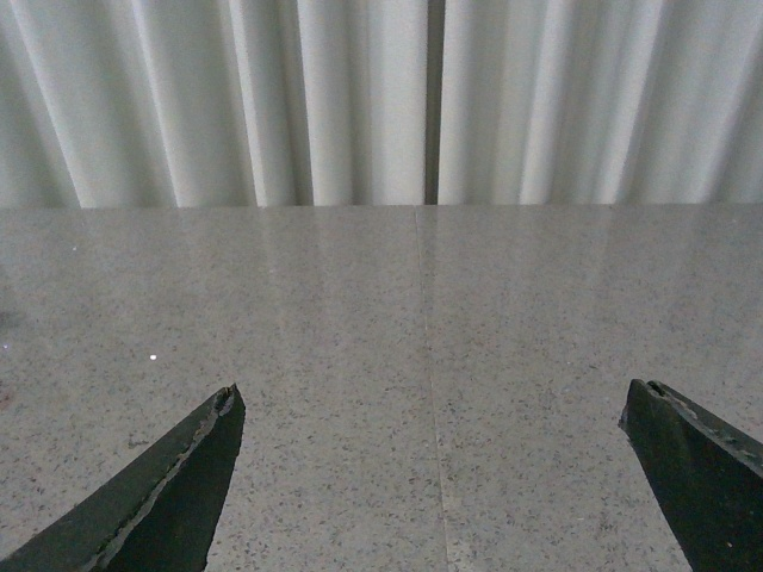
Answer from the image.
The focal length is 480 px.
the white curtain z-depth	648 millimetres
